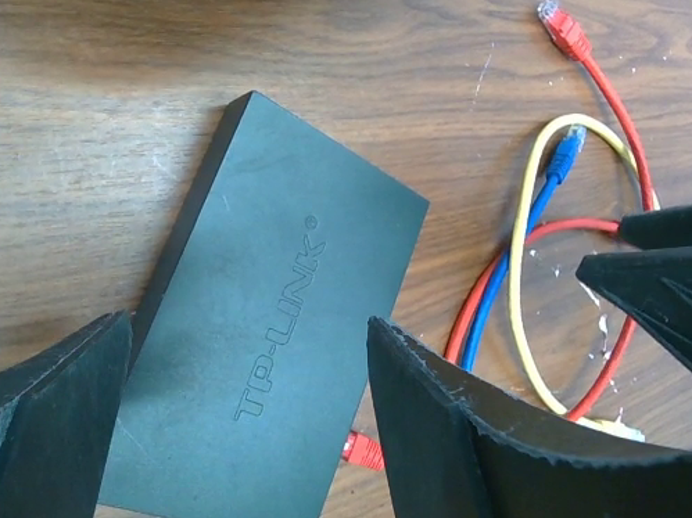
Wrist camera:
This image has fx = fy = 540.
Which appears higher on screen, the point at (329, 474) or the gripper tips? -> the gripper tips
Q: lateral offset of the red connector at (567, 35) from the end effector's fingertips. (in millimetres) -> right 183 millimetres
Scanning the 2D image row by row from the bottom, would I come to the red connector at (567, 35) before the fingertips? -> no
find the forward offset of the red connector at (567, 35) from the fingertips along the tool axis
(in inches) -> about 8.7 inches
